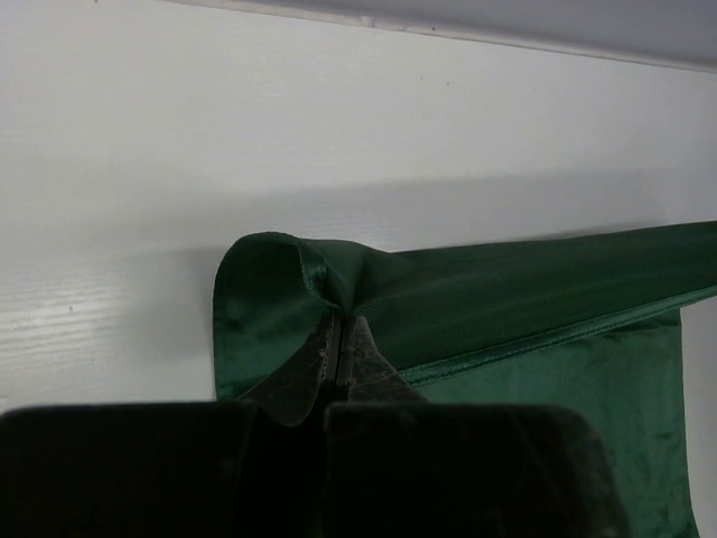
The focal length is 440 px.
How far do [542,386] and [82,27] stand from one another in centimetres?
40.7

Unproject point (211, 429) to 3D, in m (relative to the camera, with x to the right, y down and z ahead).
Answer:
(-0.011, 0.012, 0.033)

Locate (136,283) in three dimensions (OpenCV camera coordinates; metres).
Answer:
(-0.125, 0.004, 0.242)

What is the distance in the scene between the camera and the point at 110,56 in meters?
0.238

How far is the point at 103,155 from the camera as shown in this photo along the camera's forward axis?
236mm

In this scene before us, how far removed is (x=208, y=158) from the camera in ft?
0.853

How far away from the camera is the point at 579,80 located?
409 millimetres

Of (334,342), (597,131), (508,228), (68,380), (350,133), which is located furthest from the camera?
(597,131)

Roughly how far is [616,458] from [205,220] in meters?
0.434

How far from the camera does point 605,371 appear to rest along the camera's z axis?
41.5cm

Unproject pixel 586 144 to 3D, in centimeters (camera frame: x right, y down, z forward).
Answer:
(21.3, -12.4, 41.1)

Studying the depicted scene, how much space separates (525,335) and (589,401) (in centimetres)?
18.7

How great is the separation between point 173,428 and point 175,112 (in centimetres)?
26.1

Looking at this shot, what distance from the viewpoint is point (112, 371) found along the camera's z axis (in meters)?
0.237

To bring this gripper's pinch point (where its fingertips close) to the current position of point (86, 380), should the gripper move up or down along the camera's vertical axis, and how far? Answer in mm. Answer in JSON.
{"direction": "down", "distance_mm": 40}

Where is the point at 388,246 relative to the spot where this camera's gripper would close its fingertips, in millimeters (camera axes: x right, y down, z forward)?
(25, -37, 164)

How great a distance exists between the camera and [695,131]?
498 millimetres

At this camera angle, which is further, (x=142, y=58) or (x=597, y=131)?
(x=597, y=131)

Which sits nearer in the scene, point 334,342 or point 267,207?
point 334,342

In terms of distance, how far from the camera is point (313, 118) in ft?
0.949

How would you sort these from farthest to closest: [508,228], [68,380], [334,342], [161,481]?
[508,228]
[68,380]
[334,342]
[161,481]

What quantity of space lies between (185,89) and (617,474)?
0.496 m

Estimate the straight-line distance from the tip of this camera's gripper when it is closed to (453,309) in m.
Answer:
0.126

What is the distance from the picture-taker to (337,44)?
298 mm

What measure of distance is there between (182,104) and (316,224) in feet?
0.348

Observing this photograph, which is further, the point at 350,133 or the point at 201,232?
the point at 350,133

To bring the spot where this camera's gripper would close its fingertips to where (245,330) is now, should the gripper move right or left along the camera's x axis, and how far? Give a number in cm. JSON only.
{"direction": "left", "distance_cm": 6.4}
